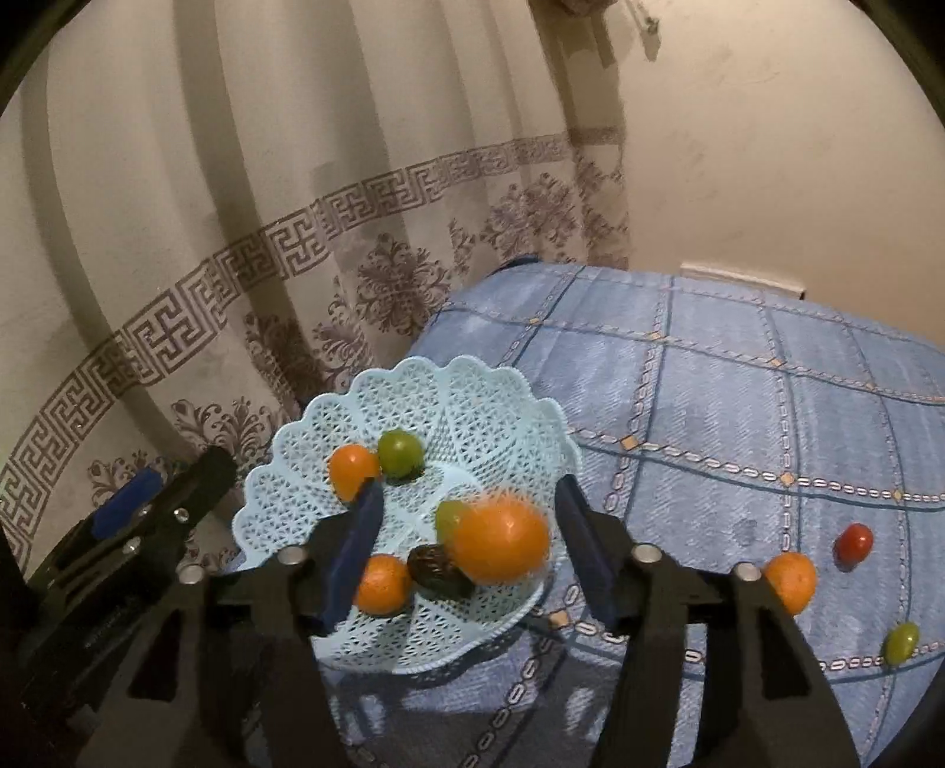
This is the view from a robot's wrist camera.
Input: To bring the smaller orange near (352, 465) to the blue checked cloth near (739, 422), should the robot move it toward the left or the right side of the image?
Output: right
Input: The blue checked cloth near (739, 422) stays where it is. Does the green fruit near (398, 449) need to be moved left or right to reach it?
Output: right
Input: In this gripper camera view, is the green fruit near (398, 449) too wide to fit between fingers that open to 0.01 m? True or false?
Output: True
